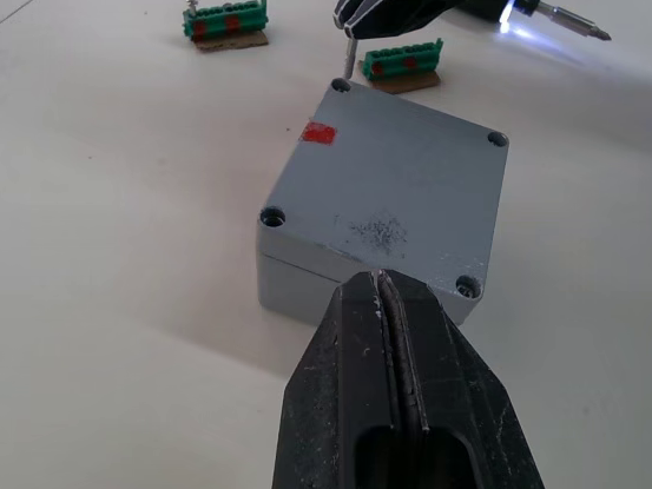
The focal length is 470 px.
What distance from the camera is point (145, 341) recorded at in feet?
0.561

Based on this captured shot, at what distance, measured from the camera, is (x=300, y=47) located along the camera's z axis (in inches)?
10.83

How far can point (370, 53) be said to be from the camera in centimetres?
25.6

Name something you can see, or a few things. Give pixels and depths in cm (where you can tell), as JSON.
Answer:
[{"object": "grey box", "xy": [310, 284], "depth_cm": 15.6}, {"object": "small screw", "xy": [347, 57]}]

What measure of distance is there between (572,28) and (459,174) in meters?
0.224

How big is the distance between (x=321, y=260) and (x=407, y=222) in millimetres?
30

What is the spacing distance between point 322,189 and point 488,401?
98 mm

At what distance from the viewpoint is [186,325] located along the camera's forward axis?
0.577ft

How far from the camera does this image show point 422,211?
0.150 m

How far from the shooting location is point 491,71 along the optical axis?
290 mm

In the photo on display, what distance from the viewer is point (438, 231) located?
14.7 centimetres

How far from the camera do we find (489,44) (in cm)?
30.5

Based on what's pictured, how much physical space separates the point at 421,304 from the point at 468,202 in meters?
0.088

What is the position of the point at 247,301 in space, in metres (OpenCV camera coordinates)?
(-0.031, 0.022, 0.183)

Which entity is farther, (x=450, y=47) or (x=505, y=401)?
(x=450, y=47)

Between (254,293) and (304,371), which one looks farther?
(254,293)

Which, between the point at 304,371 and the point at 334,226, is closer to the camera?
the point at 304,371

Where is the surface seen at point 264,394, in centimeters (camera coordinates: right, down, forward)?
(-2.2, 5.4, 16.8)
